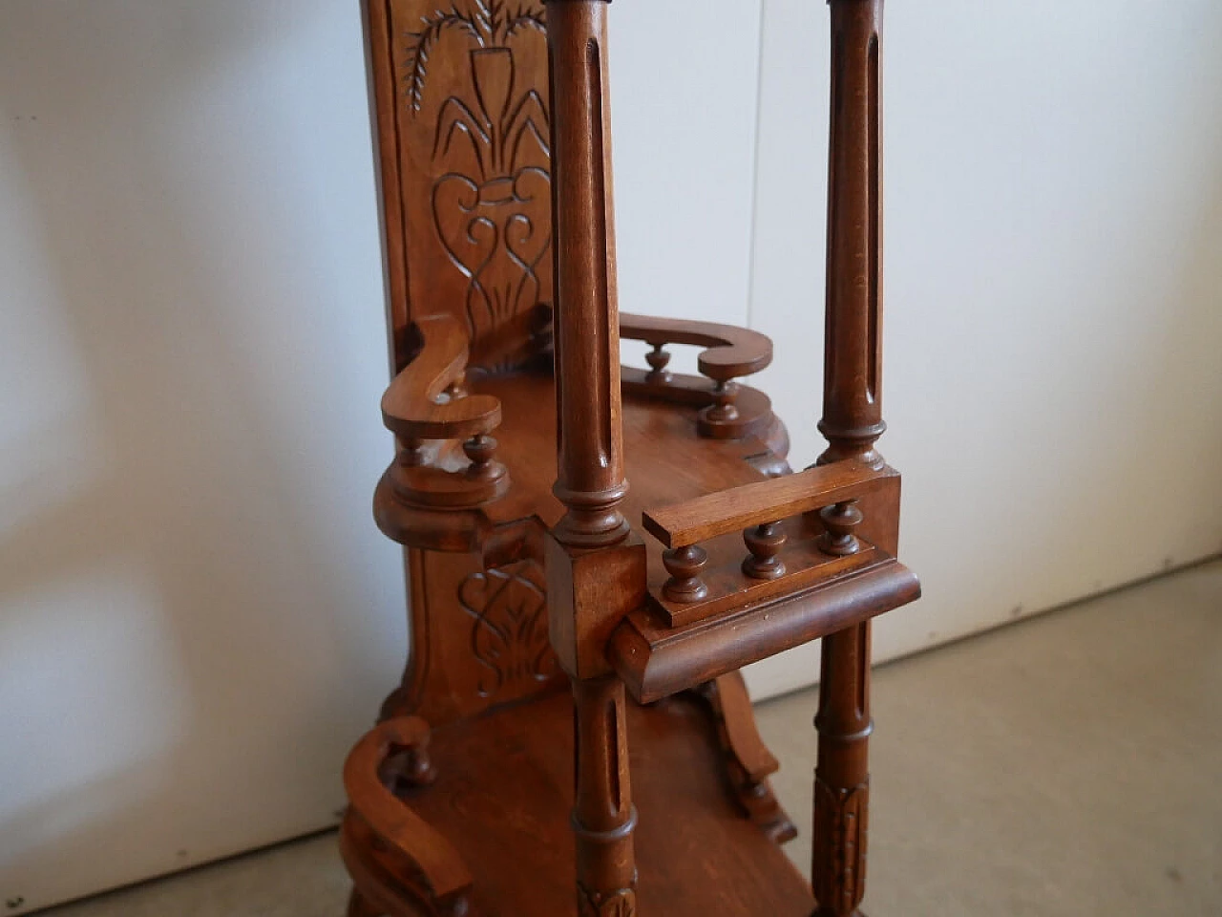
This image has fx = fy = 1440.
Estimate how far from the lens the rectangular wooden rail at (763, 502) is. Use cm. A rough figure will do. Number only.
91
